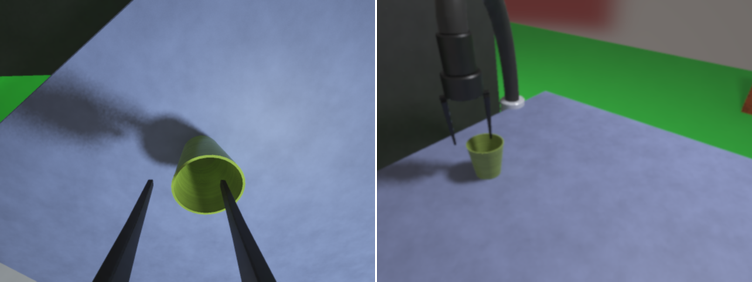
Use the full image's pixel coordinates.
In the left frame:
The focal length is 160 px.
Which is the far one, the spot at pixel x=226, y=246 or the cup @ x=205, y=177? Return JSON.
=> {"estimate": "spot at pixel x=226, y=246"}
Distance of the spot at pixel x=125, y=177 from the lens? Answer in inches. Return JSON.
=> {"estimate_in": 11.2}
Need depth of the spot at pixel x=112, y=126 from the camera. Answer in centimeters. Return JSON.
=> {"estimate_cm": 24.7}
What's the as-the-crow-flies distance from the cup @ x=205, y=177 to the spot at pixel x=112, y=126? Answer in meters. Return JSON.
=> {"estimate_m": 0.167}
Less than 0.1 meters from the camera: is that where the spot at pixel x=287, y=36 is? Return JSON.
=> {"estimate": false}
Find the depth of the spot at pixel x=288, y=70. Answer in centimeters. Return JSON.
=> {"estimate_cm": 21.9}
